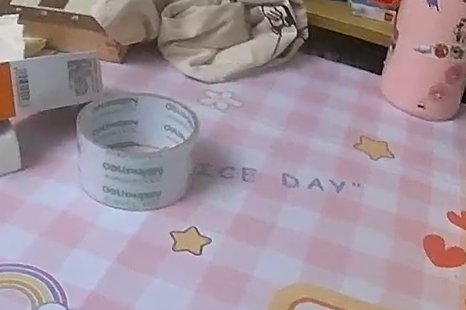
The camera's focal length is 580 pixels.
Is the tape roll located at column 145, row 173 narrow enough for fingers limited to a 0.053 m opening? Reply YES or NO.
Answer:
NO.
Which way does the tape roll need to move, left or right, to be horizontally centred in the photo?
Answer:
Right.
